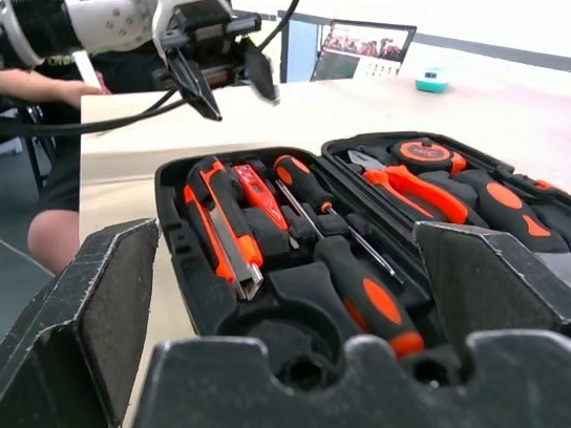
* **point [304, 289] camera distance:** 9.1 inches
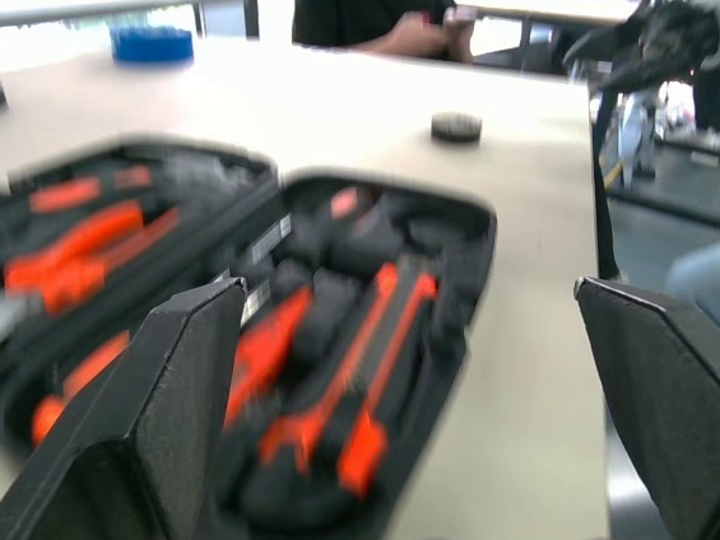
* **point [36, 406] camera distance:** 7.0 inches
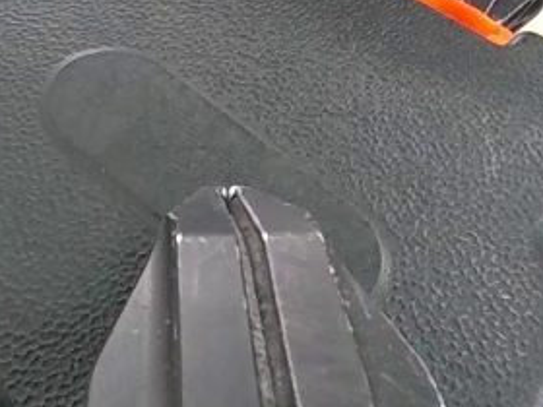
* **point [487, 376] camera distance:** 4.8 inches
